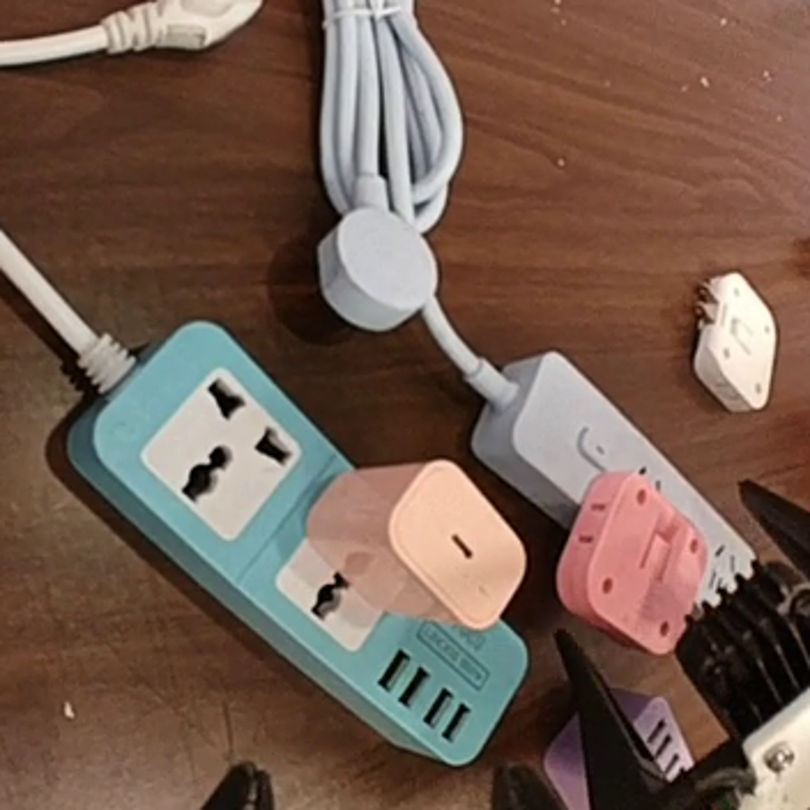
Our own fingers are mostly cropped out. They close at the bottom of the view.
Q1. Would the teal power strip at (x=205, y=456) remain out ahead of the end effector after it moves 6 cm forward?
A1. Yes.

Q2. Would the peach adapter at (x=424, y=541) remain out ahead of the end effector after it moves 7 cm forward?
A2. Yes.

Q3. What lateral correction lines the TCP up with the peach adapter at (x=424, y=541)? Use cm.
A3. Right 1.0 cm.

Q4. Is the teal power strip at (x=205, y=456) further left than the gripper is?
A4. Yes.

